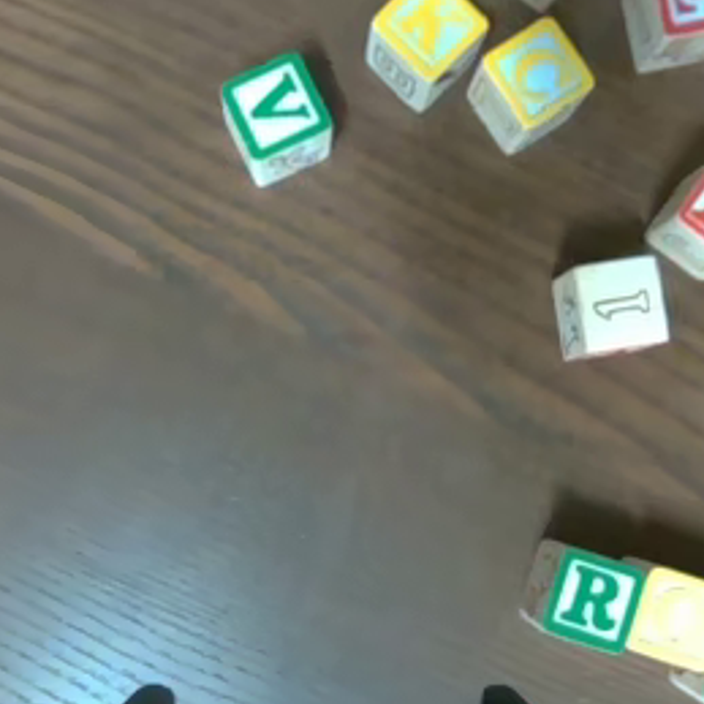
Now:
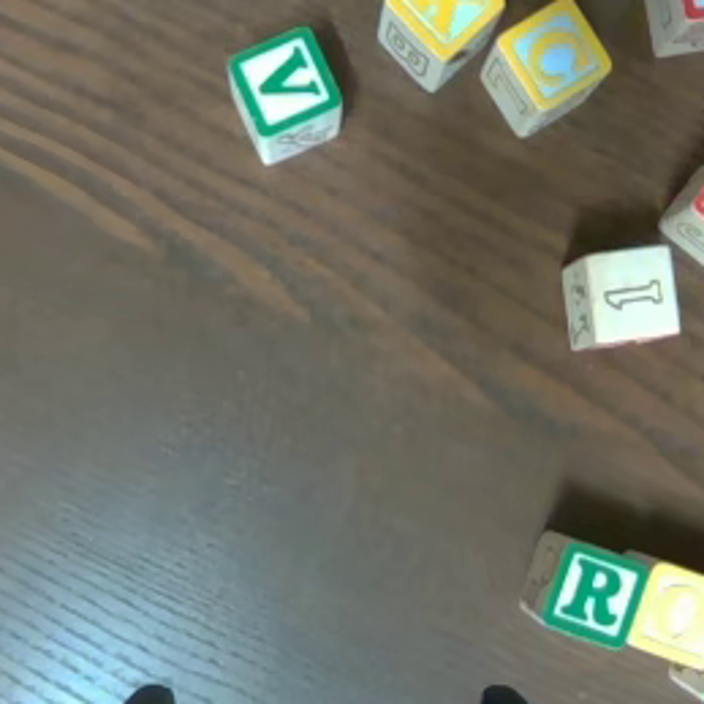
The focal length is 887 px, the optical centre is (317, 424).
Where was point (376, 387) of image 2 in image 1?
[373, 401]
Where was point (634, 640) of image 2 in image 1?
[633, 644]
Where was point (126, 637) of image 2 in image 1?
[132, 654]
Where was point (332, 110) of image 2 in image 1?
[323, 132]
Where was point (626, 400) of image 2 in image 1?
[619, 408]
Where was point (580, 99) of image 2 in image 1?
[565, 115]
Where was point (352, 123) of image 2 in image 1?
[342, 144]
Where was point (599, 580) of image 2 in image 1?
[597, 585]
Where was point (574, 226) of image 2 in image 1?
[563, 239]
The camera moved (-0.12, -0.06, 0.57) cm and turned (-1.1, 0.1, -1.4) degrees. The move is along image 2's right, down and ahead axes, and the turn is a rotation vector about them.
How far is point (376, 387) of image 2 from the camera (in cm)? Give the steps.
In image 1: (373, 401)
Lens distortion: small
With the camera's turn undone = (373, 401) rotated by (1.1, -0.1, 1.4) degrees = (372, 385)
Disparity in x = 372 - 376 = -4 px, too small to triangulate
Estimated depth ≈ 32.3 cm
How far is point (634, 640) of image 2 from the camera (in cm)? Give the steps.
In image 1: (633, 644)
Lens distortion: small
With the camera's turn undone = (633, 644) rotated by (1.1, -0.1, 1.4) degrees = (625, 633)
Disparity in x = 625 - 634 = -9 px, too small to triangulate
Estimated depth ≈ 29.4 cm
